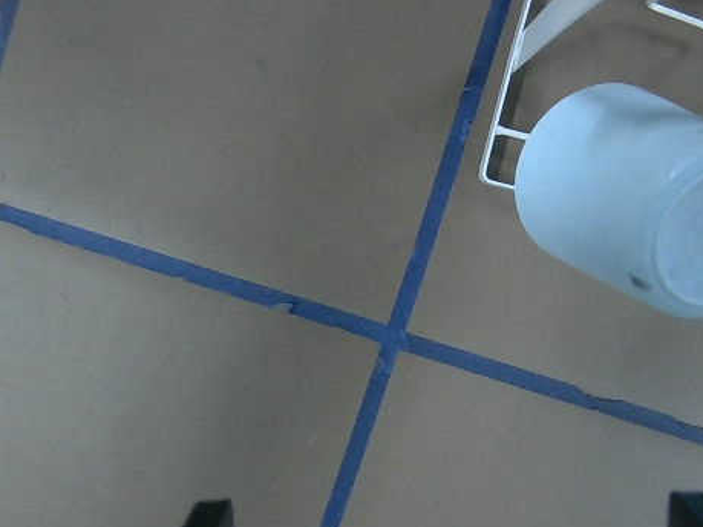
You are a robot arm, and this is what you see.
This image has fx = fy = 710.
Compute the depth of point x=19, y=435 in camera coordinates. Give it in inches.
15.4 inches

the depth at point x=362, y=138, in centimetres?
37.0 centimetres

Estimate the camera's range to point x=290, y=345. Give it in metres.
0.380 metres

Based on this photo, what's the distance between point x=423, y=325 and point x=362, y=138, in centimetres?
10.3 centimetres

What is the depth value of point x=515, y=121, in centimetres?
36.5 centimetres

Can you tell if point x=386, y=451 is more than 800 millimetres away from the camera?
no

